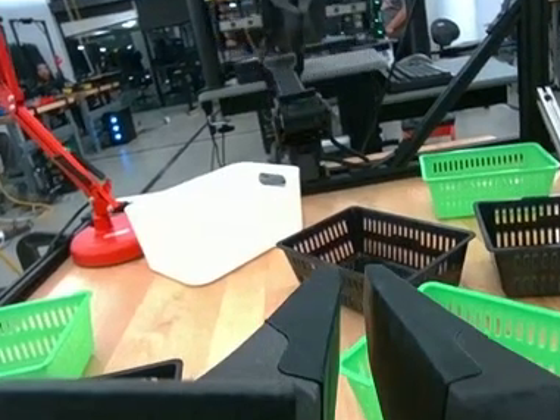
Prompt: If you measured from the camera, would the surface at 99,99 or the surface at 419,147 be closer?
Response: the surface at 419,147

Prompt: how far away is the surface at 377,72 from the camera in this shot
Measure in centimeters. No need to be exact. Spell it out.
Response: one hundred five centimetres

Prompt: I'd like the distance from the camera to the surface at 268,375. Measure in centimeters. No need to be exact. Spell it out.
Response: six centimetres

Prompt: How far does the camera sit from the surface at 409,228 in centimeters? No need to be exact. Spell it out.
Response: forty-seven centimetres

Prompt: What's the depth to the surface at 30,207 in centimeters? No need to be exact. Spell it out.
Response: three hundred seventy-four centimetres

